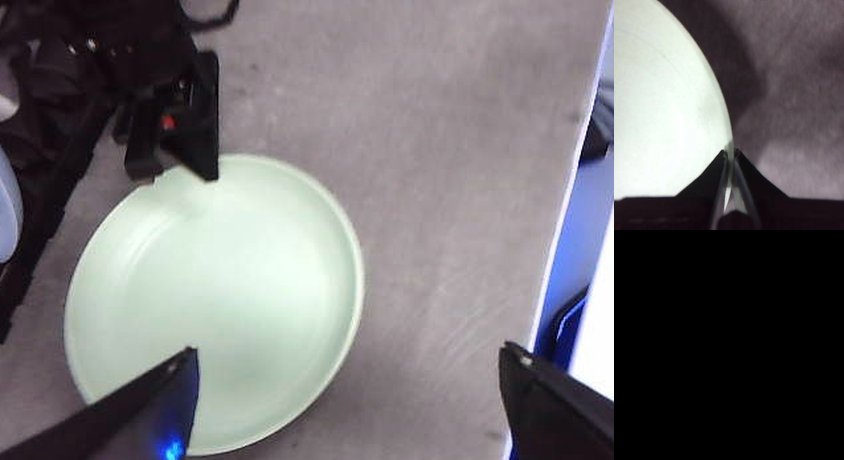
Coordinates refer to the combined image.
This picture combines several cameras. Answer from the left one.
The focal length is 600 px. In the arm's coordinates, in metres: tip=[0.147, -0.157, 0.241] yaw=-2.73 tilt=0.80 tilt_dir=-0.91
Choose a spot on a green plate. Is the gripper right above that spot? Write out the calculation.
Green plate: pixel (215, 295)
Going straight down, the gripper lands at: (453, 451)
Gap right in the image ≈ -0.152 m
Gap up in the image ≈ 0.104 m
Image right, in the arm's axes = (cos(yaw), sin(yaw)) = (cos(-2.73), sin(-2.73)) = (-0.916, -0.400)
Image up, in the arm's axes = (-sin(yaw), cos(yaw)) = (0.400, -0.916)
Move = gap right × image right + gap up × image up = -0.152 × (-0.916, -0.400) + 0.104 × (0.400, -0.916) = (0.181, -0.034) m
New position = tip + move = (0.147, -0.157) + (0.181, -0.034) = (0.328, -0.191) m
Distance to move = √(0.181² + (-0.034)²) = 0.184 m
Lined up (within 0.02 m)? 0.184 ≥ 0.02, so no
